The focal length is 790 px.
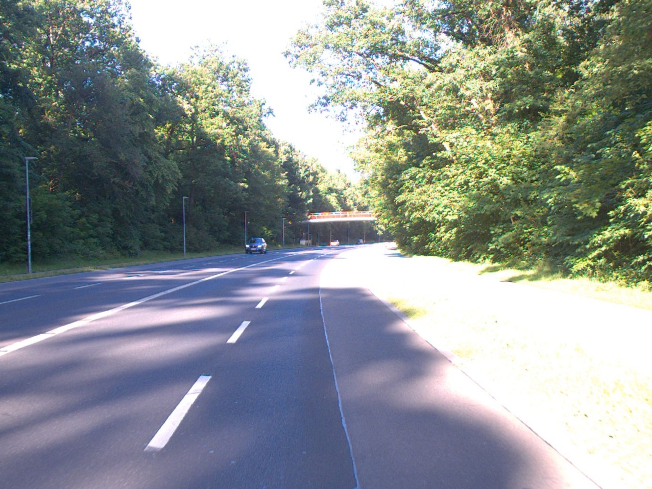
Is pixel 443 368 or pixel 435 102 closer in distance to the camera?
pixel 443 368

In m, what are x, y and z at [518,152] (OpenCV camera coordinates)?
(8.49, -3.87, 35.01)

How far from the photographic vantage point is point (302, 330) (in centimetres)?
1381

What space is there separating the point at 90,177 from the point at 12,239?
20.1 m

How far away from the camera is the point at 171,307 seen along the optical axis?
17.9 m

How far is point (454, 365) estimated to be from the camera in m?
10.2

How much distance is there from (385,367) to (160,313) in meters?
7.81

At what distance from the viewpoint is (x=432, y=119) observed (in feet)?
165

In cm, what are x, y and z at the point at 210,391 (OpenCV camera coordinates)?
(-118, 143, 810)

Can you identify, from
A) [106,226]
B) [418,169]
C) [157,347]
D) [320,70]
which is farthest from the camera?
[106,226]

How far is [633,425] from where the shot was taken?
21.8ft

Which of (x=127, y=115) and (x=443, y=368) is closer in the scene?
(x=443, y=368)

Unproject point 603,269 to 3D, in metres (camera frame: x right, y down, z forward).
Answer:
(8.15, 0.69, 23.29)

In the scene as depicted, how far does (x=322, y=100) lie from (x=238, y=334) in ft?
114

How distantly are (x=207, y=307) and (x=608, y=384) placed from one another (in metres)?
11.4

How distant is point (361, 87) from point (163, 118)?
2440cm

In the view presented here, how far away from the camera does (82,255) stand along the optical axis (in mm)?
51405

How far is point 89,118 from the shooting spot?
63.8m

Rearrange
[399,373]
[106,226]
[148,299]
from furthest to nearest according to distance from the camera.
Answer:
[106,226] → [148,299] → [399,373]

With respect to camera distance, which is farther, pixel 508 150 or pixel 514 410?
pixel 508 150

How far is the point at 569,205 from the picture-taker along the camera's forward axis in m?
26.0

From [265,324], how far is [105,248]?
151 ft

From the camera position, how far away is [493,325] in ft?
44.2
